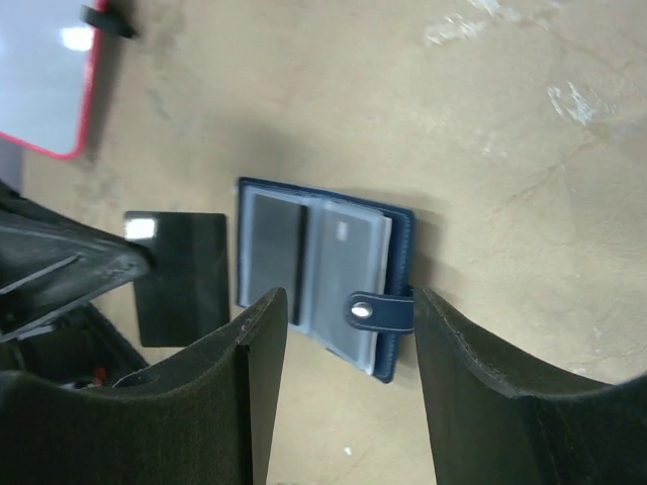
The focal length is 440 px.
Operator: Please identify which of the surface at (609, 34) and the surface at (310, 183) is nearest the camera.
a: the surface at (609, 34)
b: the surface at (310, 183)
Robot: a
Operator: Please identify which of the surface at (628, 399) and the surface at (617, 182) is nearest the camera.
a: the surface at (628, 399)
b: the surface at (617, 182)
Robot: a
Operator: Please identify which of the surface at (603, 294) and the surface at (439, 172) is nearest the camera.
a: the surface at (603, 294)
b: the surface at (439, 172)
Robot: a
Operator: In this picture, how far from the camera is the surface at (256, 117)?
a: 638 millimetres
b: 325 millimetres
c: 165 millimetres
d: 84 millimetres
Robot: b
